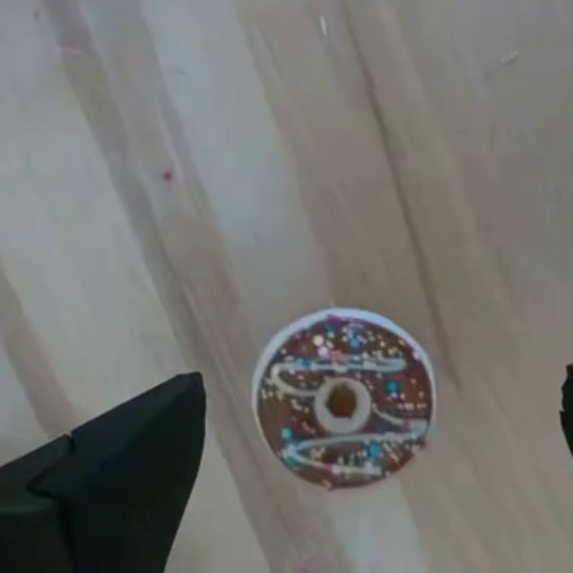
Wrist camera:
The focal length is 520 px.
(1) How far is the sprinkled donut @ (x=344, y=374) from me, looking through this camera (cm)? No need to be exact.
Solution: About 13 cm.
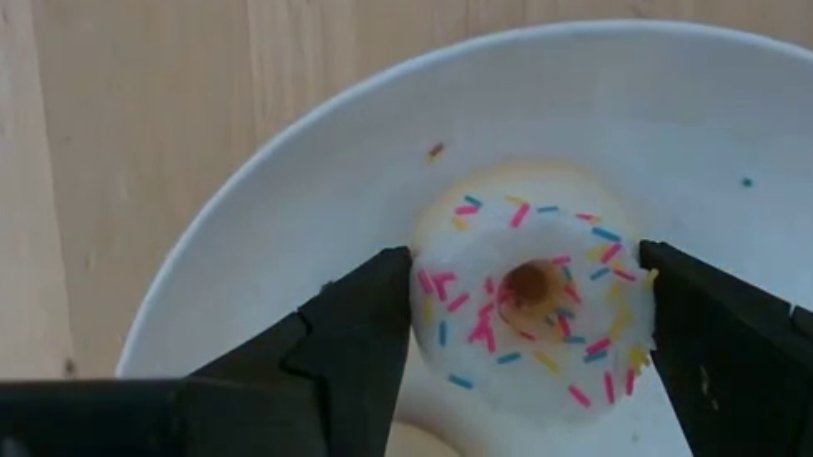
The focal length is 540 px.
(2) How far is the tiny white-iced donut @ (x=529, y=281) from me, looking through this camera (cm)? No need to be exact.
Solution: About 10 cm.
